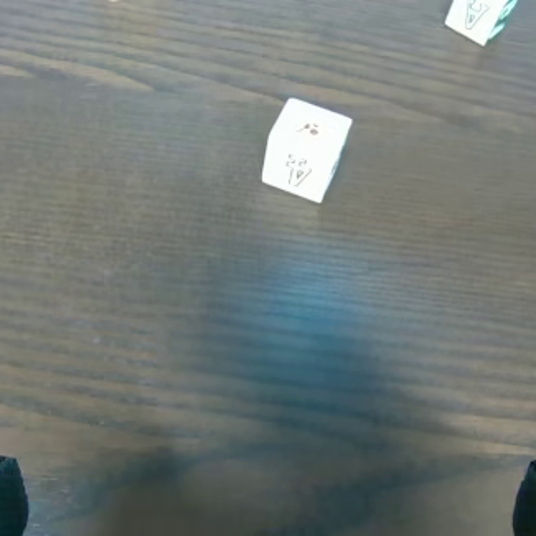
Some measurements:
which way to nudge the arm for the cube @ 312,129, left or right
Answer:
right
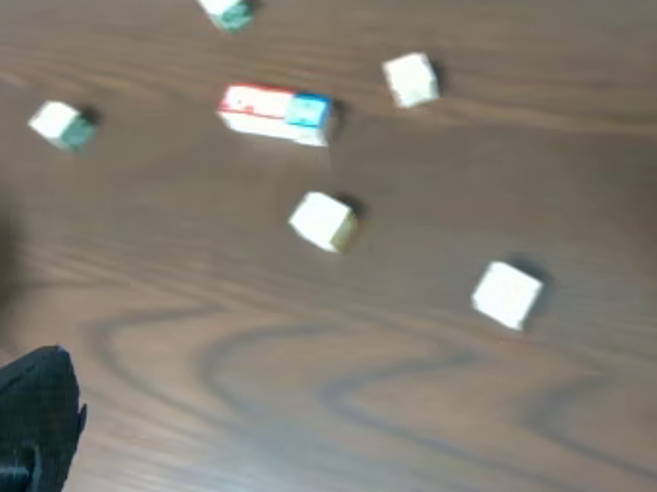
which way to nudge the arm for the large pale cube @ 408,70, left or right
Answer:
right
